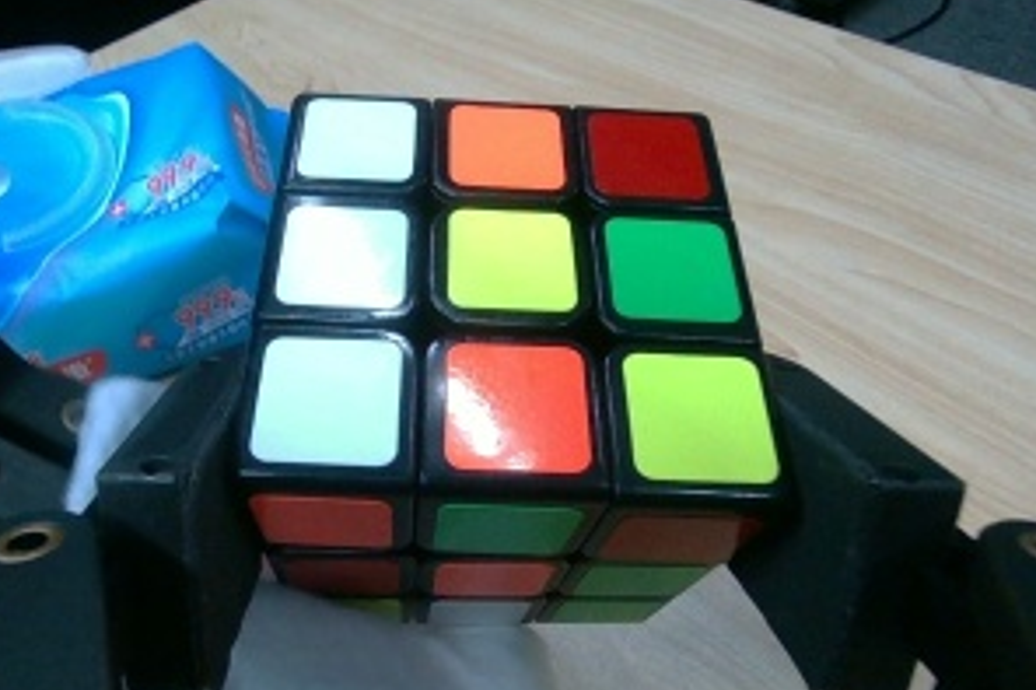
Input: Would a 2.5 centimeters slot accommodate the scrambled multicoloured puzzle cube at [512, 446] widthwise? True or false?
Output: false
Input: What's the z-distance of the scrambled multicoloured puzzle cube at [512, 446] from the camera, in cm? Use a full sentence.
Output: The estimated depth of the scrambled multicoloured puzzle cube at [512, 446] from the camera is 6.7 centimeters.
